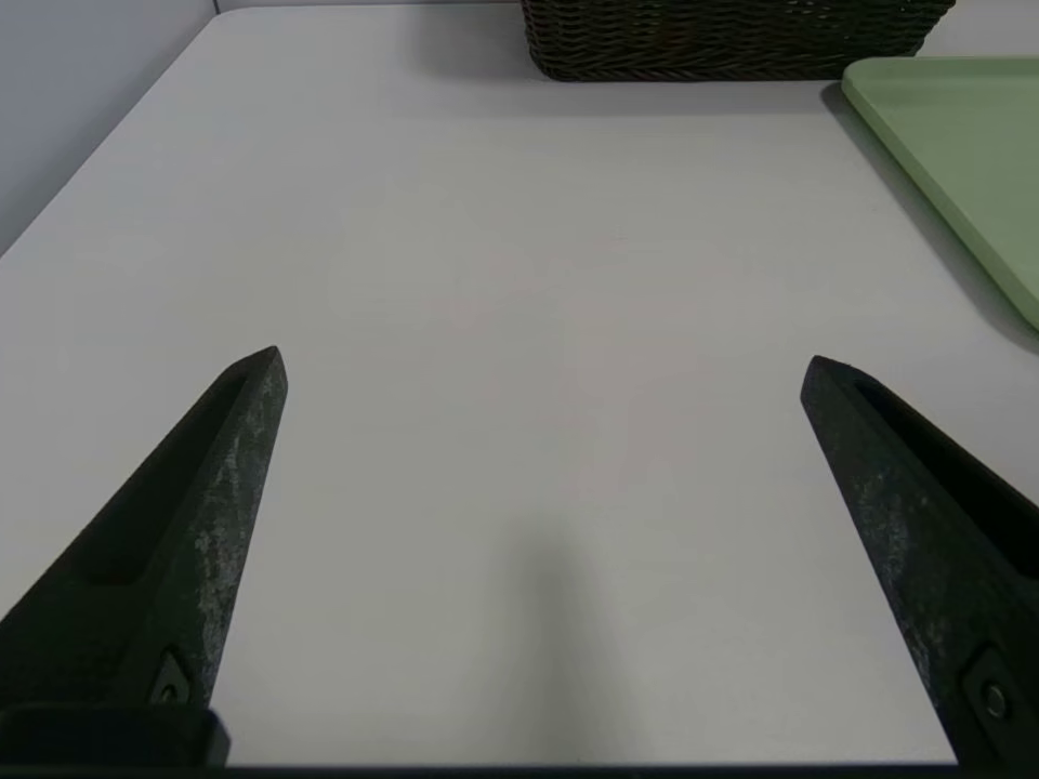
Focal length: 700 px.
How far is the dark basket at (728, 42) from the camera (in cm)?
41.9
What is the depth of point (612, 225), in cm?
31.8
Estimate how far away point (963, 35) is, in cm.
48.5
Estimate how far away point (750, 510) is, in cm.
20.8
